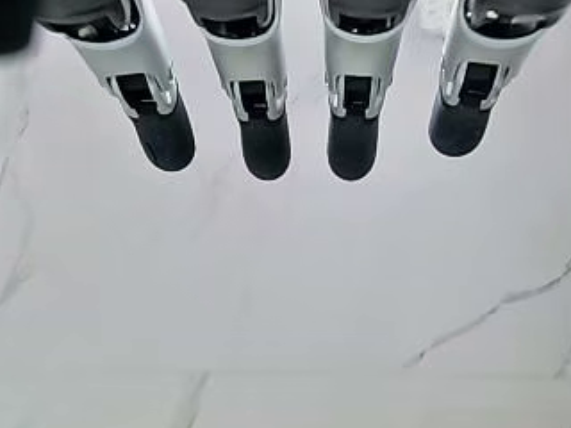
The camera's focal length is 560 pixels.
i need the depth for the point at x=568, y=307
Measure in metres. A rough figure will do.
About 0.80 metres.
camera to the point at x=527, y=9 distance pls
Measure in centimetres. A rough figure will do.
10 centimetres, roughly.
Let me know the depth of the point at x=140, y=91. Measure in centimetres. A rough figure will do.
Looks like 14 centimetres.
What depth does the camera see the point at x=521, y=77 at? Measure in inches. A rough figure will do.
Roughly 28 inches from the viewpoint.
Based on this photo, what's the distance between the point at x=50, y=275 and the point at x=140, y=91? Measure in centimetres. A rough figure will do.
Around 86 centimetres, point to point.
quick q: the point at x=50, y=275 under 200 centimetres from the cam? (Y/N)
Y.
